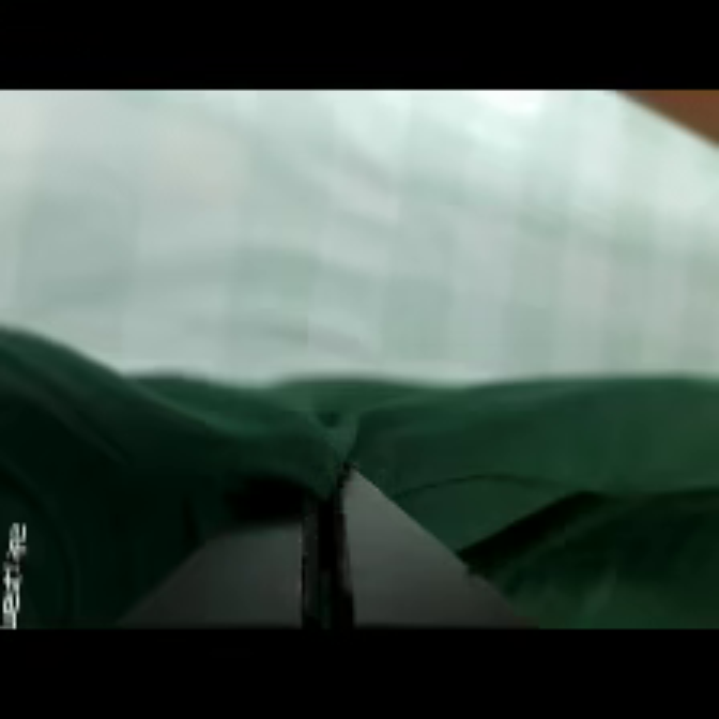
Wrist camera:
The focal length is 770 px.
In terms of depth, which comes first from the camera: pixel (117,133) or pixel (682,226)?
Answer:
pixel (117,133)
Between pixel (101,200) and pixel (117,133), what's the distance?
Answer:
about 2.5 centimetres
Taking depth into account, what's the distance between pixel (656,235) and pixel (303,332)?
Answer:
about 25.2 centimetres
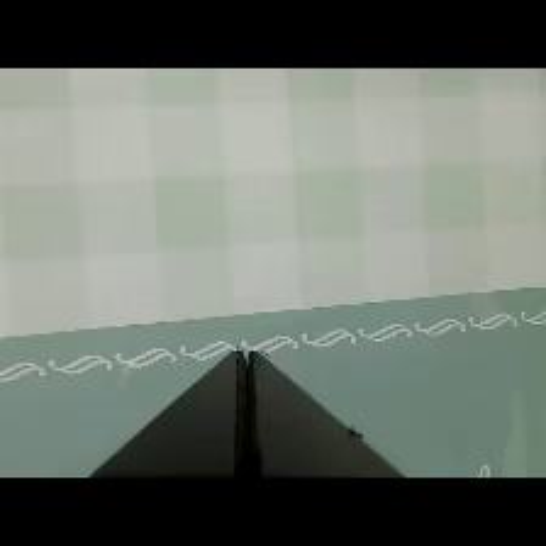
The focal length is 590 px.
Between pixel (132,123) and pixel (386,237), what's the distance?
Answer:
about 15.7 centimetres
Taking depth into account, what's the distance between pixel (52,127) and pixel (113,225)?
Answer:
about 5.9 centimetres
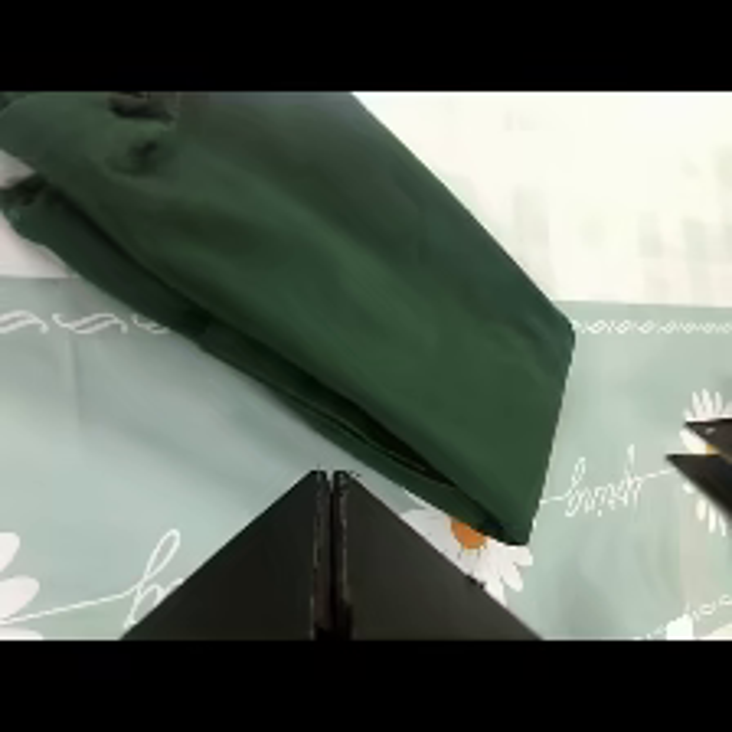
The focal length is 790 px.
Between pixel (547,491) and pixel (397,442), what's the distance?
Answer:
about 14.9 centimetres
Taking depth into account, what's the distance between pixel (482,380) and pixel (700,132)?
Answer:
about 42.2 centimetres
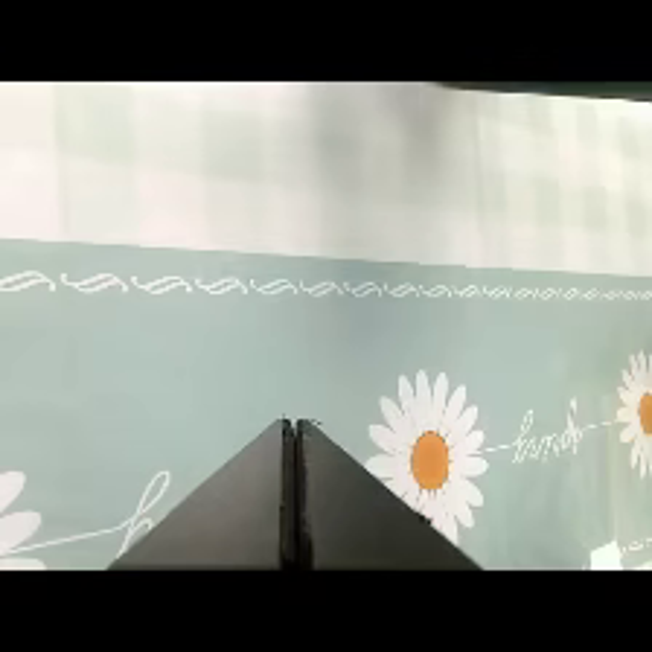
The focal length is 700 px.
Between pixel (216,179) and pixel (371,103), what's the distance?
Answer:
about 13.8 centimetres
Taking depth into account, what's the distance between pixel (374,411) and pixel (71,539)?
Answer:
about 19.6 centimetres
